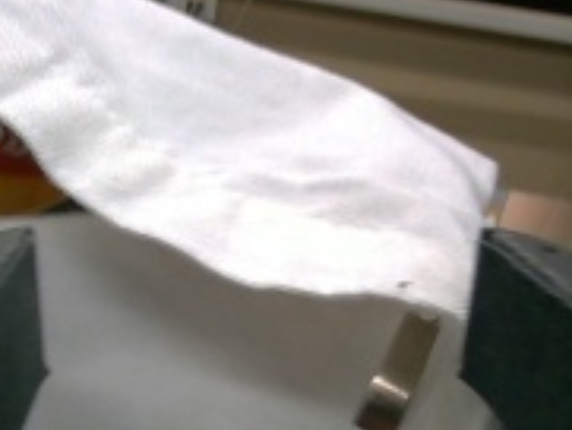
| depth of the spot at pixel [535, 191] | 172.7 cm |
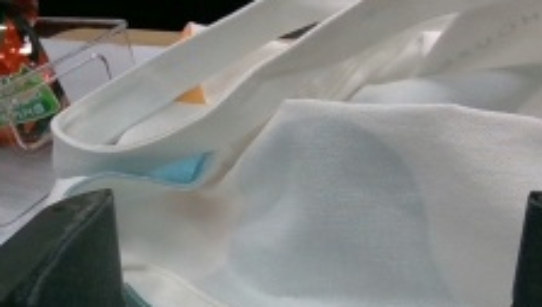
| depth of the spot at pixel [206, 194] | 23.8 cm |
